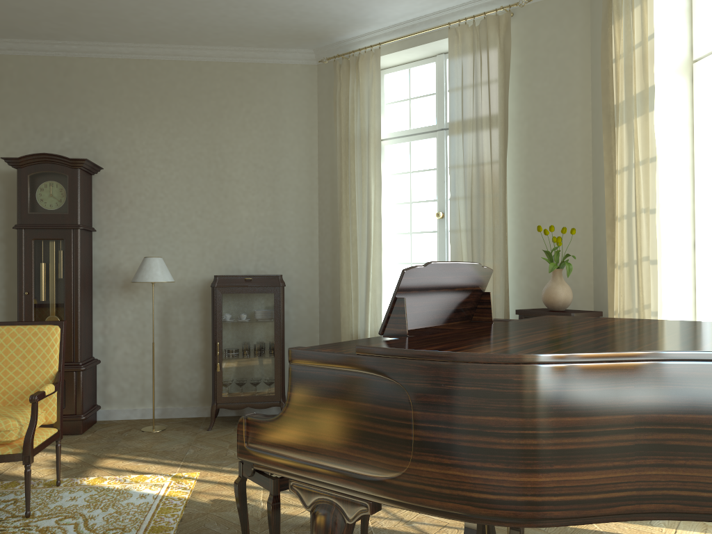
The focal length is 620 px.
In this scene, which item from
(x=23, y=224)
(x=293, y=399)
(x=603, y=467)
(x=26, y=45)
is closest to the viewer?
(x=603, y=467)

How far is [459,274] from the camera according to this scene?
253cm

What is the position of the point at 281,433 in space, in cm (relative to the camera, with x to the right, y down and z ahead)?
(-24, 54, 200)

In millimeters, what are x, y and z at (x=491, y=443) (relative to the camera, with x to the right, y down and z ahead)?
(354, 459, 1607)

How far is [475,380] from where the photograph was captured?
1622 millimetres

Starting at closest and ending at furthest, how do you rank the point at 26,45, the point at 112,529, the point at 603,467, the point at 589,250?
the point at 603,467, the point at 112,529, the point at 589,250, the point at 26,45

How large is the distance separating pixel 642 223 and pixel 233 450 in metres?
3.38

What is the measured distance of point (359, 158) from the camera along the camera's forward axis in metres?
5.65

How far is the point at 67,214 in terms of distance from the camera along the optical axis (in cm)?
543

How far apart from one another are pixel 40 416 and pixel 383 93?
4105mm

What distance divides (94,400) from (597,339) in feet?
16.6

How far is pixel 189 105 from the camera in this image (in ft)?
19.8

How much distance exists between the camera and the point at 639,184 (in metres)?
3.66

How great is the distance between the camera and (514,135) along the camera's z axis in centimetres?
490

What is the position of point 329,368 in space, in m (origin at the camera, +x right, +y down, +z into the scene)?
(-0.08, 0.31, 1.88)

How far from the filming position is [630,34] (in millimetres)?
3715

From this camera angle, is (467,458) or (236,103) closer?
(467,458)

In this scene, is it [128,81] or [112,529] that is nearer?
[112,529]

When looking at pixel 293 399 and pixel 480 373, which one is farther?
pixel 293 399

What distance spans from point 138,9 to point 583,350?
4853 mm

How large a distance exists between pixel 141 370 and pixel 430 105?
147 inches

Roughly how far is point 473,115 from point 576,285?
156cm

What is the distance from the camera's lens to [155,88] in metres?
6.01
